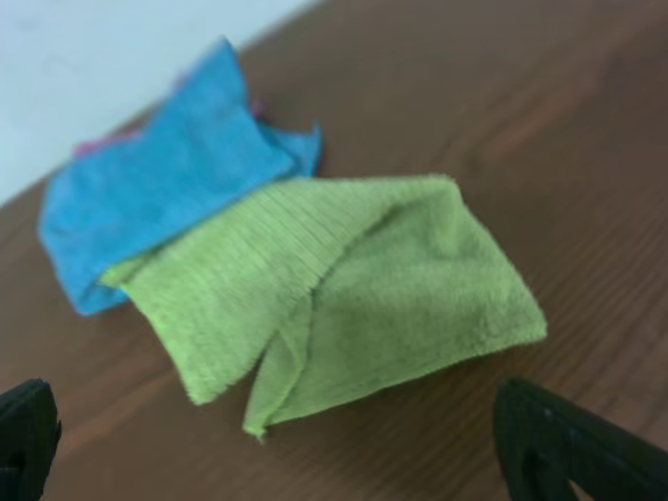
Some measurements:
Prompt: Measure longest side of the green cloth located at (345, 280). Measure in centimeters. Answer in JSON.
Response: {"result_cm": 20.3}

Prompt: Camera-to-blue cloth located at (131, 194) range? Measure in centimeters. Answer in JSON.
Response: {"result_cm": 32.0}

